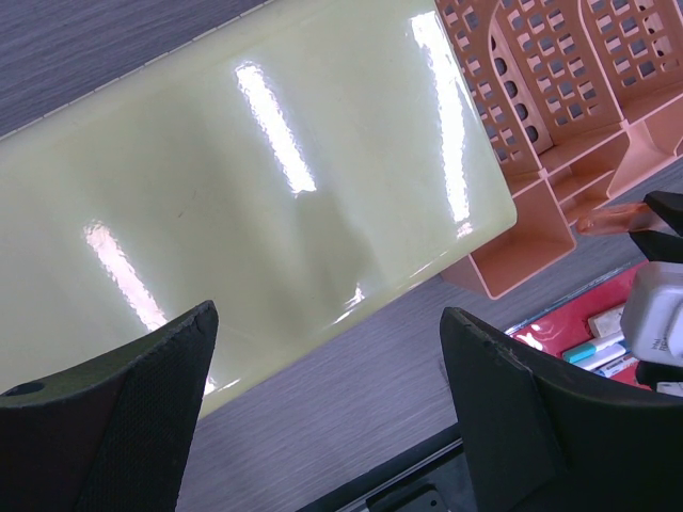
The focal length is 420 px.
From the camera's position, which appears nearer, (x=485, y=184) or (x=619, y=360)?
(x=485, y=184)

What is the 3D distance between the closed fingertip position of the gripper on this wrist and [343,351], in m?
0.253

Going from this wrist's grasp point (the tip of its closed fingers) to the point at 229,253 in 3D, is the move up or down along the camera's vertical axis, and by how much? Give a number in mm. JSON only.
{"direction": "up", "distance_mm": 20}

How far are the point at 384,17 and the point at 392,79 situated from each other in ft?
0.086

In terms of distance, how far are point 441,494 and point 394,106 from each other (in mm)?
393

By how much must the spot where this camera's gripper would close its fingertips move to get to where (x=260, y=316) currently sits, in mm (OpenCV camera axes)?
(-34, 8, 43)

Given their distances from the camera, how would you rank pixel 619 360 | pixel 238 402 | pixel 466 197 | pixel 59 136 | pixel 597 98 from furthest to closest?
pixel 619 360
pixel 238 402
pixel 597 98
pixel 466 197
pixel 59 136

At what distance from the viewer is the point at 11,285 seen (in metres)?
0.167

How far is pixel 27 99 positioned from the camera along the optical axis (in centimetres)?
32.9

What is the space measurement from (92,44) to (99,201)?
0.807 feet

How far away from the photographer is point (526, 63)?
38.2 centimetres

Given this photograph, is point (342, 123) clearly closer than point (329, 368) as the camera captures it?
Yes

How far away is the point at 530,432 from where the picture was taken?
0.278 feet

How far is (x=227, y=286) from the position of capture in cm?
18.6

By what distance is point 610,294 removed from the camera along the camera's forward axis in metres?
0.426

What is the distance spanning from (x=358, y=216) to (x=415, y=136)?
0.046m

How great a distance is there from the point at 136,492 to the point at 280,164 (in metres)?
0.131

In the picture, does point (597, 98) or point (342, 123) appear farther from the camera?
point (597, 98)

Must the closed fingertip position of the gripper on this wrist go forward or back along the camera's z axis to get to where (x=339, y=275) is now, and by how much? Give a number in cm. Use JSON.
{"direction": "forward", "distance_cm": 4.8}

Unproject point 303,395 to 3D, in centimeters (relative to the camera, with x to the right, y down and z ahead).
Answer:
(-3.6, 12.8, 39.0)

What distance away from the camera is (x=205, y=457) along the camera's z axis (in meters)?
0.380

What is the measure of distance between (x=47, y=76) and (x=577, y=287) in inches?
20.42

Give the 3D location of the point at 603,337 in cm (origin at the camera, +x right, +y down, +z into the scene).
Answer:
(25.9, 7.9, 41.1)

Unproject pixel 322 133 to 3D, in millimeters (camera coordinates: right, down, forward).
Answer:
(-9, -55, 184)

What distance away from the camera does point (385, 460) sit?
1.348 ft

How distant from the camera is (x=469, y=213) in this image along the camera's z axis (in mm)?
209

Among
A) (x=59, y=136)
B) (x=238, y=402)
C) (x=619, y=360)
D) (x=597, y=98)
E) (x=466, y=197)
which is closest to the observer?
(x=59, y=136)
